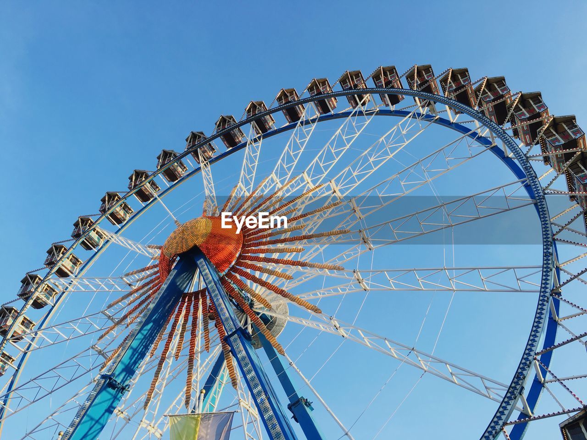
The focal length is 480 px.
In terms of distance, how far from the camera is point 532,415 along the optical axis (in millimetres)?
9547

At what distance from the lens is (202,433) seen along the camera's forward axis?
484 inches

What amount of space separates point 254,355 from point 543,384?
21.0 ft

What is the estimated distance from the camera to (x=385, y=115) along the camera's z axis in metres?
19.2

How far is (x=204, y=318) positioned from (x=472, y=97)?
11247 mm

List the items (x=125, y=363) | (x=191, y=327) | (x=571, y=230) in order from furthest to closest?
(x=191, y=327) > (x=125, y=363) > (x=571, y=230)

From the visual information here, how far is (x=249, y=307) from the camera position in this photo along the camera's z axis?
1484 centimetres

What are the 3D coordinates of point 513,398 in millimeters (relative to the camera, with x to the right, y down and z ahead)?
(4492, 3658, 9766)

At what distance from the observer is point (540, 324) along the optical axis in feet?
33.7

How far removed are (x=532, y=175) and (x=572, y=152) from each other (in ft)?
3.40

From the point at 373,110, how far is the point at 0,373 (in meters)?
20.3

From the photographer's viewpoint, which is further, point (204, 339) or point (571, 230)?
point (204, 339)

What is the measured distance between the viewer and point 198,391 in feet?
49.4

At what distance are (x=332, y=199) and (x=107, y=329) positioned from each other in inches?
369

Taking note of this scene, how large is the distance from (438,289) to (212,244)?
22.5ft

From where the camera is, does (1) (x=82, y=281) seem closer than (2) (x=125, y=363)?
No

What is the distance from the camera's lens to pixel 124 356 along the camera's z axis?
12.9 m

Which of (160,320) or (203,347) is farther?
(203,347)

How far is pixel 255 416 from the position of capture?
48.0 ft

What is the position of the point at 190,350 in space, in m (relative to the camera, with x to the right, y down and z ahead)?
(-2.98, 3.79, 13.85)

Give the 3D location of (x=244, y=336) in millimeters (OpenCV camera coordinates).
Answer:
(-1263, 2989, 12242)

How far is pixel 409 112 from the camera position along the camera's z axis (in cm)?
1838

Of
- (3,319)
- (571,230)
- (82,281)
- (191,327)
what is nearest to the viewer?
(571,230)
